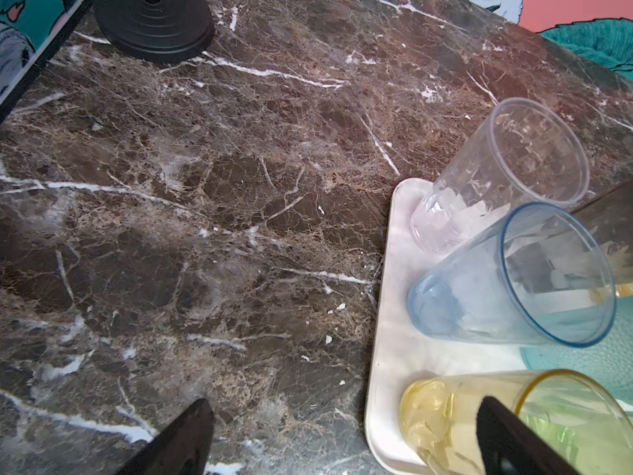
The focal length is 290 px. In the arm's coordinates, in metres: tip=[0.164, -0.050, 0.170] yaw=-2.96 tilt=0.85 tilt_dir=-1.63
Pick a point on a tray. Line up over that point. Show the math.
Tray: pixel (411, 357)
Spot straight below the gripper: (286, 382)
Error right in the picture: about 0.116 m
Error up in the picture: about 0.018 m
Picture right, in the arm's axes = (cos(yaw), sin(yaw)) = (cos(-2.96), sin(-2.96)) = (-0.984, -0.181)
Picture up, in the arm's axes = (-sin(yaw), cos(yaw)) = (0.181, -0.984)
Move = error right * picture right + error up * picture up = 0.116 * (-0.984, -0.181) + 0.018 * (0.181, -0.984) = (-0.111, -0.039) m
New position = tip + move = (0.164, -0.050) + (-0.111, -0.039) = (0.053, -0.089) m
Distance to move = sqrt((-0.111)^2 + (-0.039)^2) = 0.118 m
Lined up to begin with (within 0.02 m)? 0.118 >= 0.02, so no
